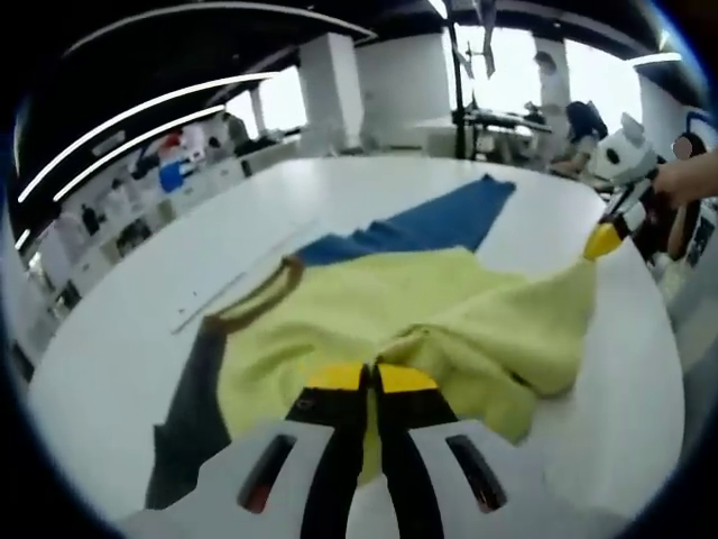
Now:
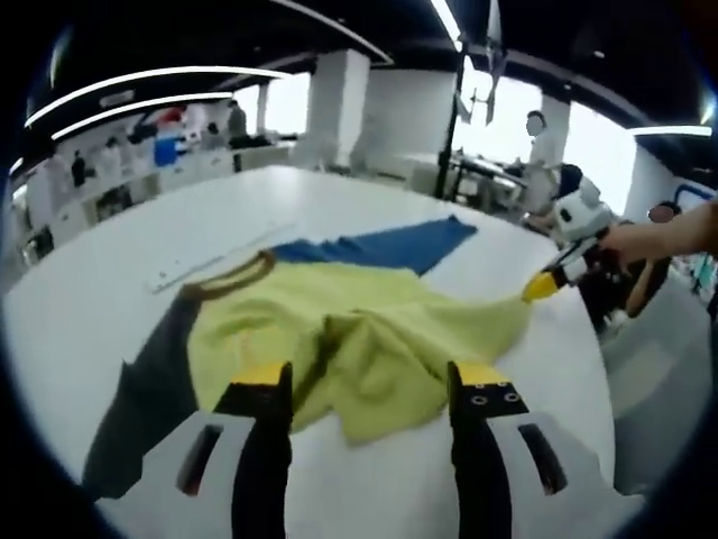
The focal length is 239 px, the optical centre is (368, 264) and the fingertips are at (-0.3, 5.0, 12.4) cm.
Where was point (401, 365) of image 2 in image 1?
[485, 384]
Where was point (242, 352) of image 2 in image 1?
[282, 393]
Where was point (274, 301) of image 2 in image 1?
[309, 321]
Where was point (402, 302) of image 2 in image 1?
[466, 296]
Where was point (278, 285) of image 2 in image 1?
[312, 298]
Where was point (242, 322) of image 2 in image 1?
[276, 356]
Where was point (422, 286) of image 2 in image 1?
[479, 264]
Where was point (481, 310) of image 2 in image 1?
[554, 283]
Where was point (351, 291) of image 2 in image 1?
[400, 286]
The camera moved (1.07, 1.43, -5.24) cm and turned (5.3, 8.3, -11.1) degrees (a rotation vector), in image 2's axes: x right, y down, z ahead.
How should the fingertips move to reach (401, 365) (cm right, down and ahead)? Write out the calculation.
In image 1: (485, 384)
Lens distortion: too large to triangulate
Depth ≈ 17.7 cm
Right of the camera ≈ 2.6 cm
Down from the camera ≈ 8.0 cm
From the fingertips = (right, down, depth) - fingertips = (2.6, 8.0, 17.7) - (-0.3, 5.0, 12.4) = (2.9, 3.0, 5.3) cm
Between the fingers? no
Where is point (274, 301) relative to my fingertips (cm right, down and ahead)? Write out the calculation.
In image 1: (309, 321)
Lens distortion: small
Without the rotation = (309, 321) rotated by (-5.3, -8.3, 11.1) degrees = (256, 331)
Disparity in y = 331 - 301 = 30 px
Pixels from centre = 331 - 264 = 67 px
Depth = (focal length × move down - pixels from centre × move ahead) / disparity = (239 × 1.43 - 67 × (-5.24)) / 30 = (341.77 - (-351.08)) / 30 = 692.85 / 30 = 23.1 cm
Right of the camera ≈ -9.7 cm
Down from the camera ≈ 3.8 cm
From the fingertips = (right, down, depth) - fingertips = (-9.7, 3.8, 23.1) - (-0.3, 5.0, 12.4) = (-9.4, -1.2, 10.7) cm
Between the fingers? no
